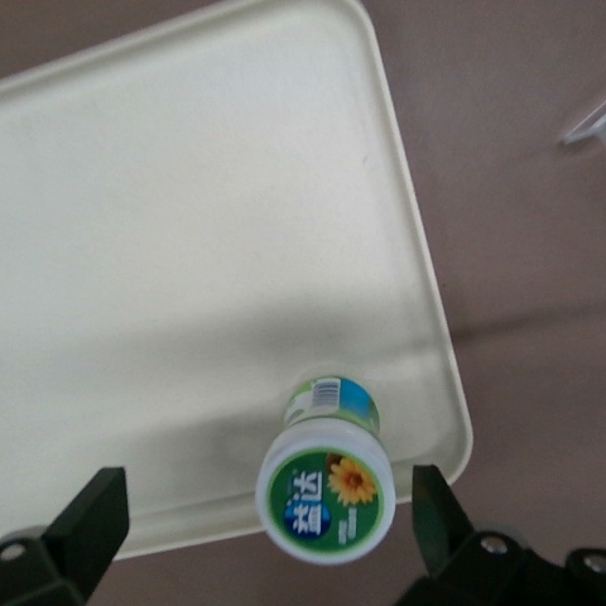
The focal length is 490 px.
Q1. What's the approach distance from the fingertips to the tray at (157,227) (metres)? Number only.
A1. 0.118

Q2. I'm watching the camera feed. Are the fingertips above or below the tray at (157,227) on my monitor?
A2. below

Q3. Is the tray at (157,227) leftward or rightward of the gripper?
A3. left

